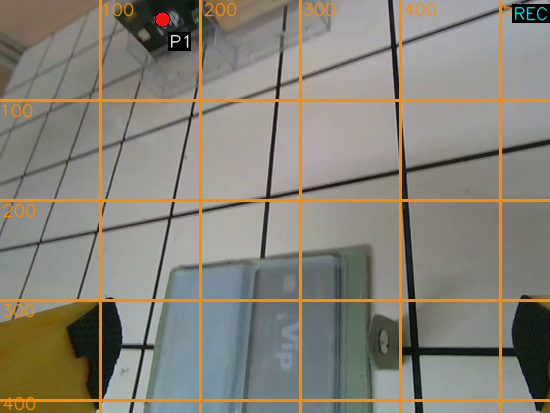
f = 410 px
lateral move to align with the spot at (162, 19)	13.7 centimeters left
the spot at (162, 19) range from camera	37.6 centimeters
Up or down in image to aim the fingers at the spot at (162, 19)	up
